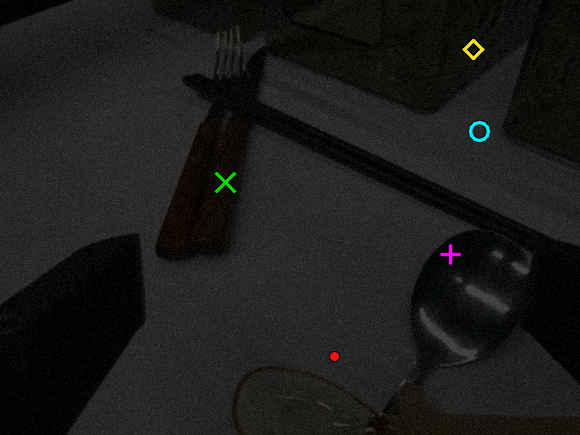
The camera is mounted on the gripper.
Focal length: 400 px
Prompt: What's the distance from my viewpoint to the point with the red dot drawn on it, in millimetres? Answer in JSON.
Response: {"result_mm": 141}

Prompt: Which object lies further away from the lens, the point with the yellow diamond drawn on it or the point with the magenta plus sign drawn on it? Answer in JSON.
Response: {"result": "point with the yellow diamond drawn on it"}

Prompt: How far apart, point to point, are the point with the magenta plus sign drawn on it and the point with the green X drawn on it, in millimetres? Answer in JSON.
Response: {"result_mm": 109}

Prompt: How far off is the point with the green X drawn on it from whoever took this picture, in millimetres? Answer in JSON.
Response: {"result_mm": 196}

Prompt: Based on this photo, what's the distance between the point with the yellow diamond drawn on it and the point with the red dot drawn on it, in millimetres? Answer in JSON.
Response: {"result_mm": 186}

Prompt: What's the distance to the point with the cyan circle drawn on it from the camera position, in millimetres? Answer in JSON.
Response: {"result_mm": 209}

